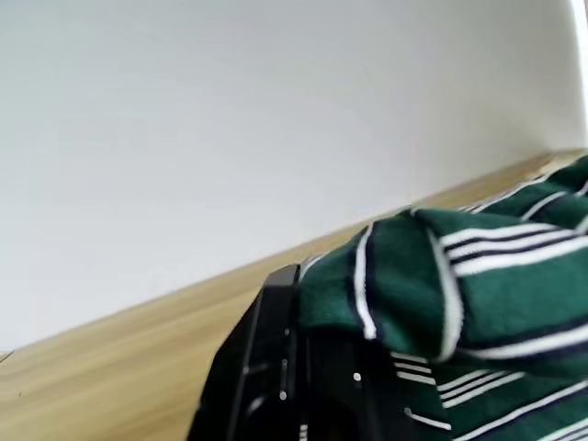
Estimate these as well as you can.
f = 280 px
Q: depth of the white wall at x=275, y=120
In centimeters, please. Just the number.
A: 47.0
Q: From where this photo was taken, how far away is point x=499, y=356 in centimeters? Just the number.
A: 6.3
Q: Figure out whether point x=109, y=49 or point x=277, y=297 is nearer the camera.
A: point x=277, y=297
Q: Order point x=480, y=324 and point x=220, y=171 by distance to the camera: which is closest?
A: point x=480, y=324
